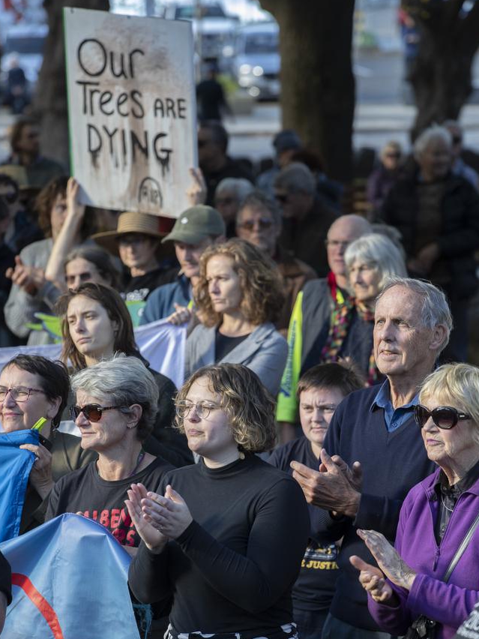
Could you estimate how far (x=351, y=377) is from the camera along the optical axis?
10070 millimetres

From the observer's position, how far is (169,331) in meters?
12.5

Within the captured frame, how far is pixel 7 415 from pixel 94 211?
5.70 metres

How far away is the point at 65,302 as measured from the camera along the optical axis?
37.1 feet

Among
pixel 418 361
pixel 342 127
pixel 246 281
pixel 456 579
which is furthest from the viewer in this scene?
pixel 342 127

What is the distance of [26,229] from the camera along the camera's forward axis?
56.3ft

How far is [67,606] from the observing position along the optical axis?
826 cm

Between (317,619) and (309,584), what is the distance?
0.51 feet

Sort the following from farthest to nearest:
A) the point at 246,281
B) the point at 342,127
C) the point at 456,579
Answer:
the point at 342,127, the point at 246,281, the point at 456,579

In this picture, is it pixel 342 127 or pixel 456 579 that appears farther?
pixel 342 127

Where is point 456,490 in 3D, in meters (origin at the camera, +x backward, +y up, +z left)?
(-7.36, -0.54, -0.68)

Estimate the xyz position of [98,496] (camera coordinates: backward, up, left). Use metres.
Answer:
(-8.73, -0.66, 0.52)

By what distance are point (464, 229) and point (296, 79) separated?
903 cm

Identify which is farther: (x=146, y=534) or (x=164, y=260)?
(x=164, y=260)

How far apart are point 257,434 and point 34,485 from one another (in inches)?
67.0

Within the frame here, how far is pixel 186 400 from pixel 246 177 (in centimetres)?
1293

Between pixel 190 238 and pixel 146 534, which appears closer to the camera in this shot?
pixel 146 534

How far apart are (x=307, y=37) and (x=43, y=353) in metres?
14.7

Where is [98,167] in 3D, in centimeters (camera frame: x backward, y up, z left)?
(-1481, 96, 89)

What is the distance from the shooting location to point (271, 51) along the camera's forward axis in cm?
7907

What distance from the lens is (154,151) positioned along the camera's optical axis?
1466cm

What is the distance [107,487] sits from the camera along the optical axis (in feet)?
28.7

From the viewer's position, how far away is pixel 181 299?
44.0 ft
